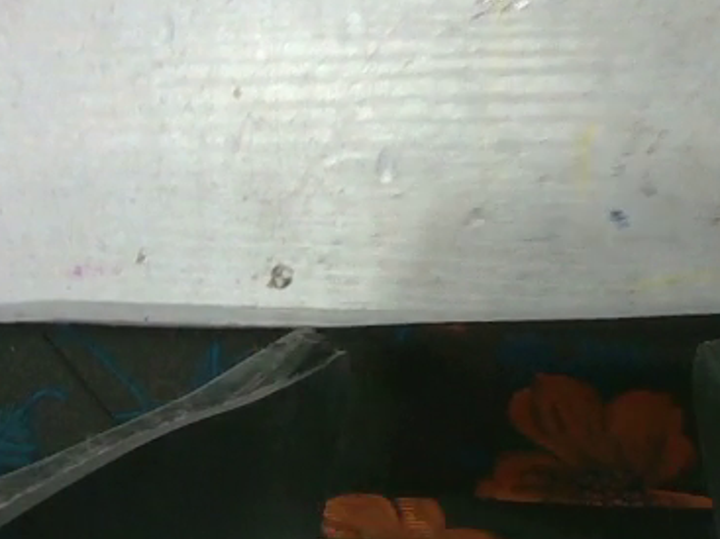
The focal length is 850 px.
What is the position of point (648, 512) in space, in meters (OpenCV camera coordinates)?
(0.060, 0.051, 0.170)

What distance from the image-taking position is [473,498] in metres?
0.180

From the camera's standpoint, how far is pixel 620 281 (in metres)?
0.166

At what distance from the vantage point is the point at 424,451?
0.595ft

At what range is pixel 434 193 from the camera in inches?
6.86

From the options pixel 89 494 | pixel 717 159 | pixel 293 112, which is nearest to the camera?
pixel 89 494

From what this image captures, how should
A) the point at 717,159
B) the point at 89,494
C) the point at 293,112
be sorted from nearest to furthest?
1. the point at 89,494
2. the point at 717,159
3. the point at 293,112

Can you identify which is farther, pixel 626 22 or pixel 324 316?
pixel 324 316

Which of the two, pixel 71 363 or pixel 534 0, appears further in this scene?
pixel 71 363

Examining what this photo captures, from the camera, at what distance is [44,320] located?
20.0 centimetres

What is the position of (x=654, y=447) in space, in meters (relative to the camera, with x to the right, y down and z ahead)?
(0.060, 0.037, 0.168)

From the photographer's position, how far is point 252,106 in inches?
7.17

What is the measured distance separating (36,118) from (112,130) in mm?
17

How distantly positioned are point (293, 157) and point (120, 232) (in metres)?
0.041

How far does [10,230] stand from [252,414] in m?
0.113

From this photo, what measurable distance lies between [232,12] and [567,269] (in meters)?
0.086

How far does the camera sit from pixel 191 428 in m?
0.101

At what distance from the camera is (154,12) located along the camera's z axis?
0.608 ft

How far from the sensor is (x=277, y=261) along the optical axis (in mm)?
185

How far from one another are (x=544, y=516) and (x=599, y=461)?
0.017 metres

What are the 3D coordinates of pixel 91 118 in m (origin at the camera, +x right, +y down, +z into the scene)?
(-0.055, -0.032, 0.192)

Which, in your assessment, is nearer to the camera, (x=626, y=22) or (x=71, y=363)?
(x=626, y=22)
